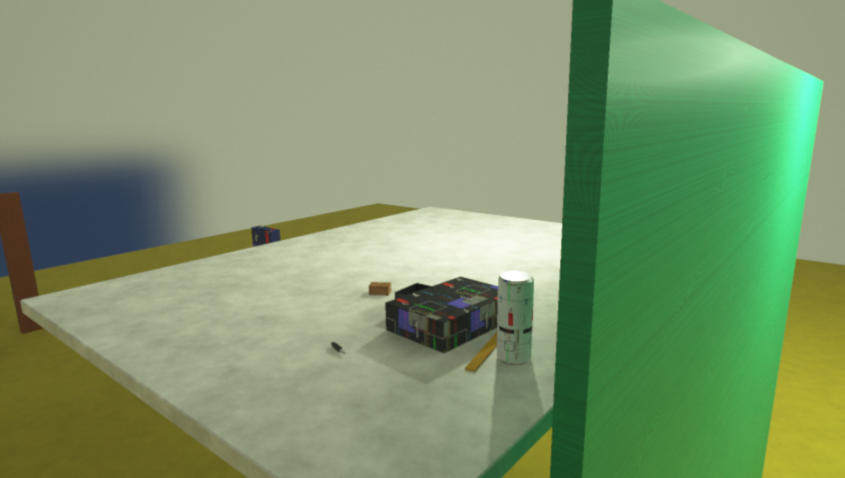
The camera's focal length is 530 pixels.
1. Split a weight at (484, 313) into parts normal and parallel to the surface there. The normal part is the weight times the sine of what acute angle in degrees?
0
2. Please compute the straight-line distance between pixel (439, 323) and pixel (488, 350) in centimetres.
9.0
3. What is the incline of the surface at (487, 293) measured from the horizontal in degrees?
0
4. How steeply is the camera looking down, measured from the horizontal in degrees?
13
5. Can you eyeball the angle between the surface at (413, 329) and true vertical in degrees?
0
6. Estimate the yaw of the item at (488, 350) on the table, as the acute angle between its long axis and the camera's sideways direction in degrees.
63
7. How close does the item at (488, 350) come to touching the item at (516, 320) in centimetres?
1.2
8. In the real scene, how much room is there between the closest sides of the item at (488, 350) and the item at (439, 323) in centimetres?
0.7
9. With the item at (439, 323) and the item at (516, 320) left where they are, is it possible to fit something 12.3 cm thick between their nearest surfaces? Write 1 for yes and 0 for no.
0
